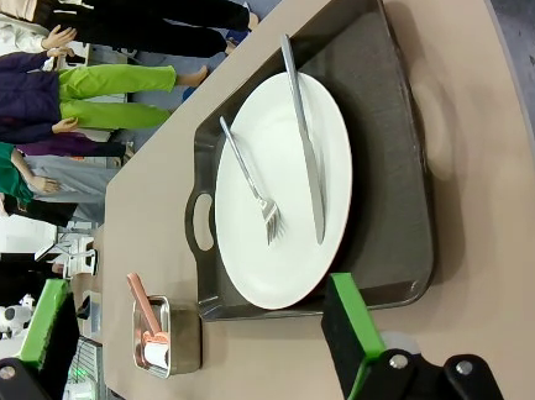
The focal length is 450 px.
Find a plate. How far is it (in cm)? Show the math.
Pixel: (273, 274)
Opposite edges: (283, 73), (283, 306)
Span in pixels = 306 - 73 = 233 px
Physical span ~ 25.2 cm
Distance from the camera = focal length * physical span / span in pixels = 450 * 25.2 / 233 = 48.7 cm
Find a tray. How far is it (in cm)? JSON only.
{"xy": [347, 48], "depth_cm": 42.4}
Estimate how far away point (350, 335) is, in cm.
11.2
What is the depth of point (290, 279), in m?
0.439
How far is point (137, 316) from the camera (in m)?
0.772
